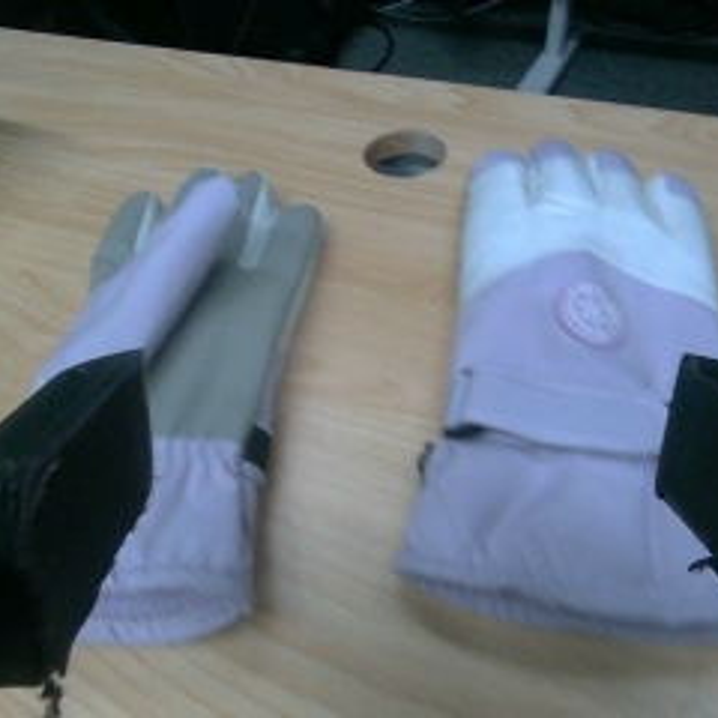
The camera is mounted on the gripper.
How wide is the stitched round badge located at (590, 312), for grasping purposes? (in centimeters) Just about 2.5 centimeters.
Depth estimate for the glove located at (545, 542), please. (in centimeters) 19.8 centimeters from the camera.
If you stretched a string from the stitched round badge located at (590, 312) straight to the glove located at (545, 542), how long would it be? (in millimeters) Roughly 95 millimeters in a straight line.
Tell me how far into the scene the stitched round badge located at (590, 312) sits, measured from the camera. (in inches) It's roughly 9.7 inches from the lens.
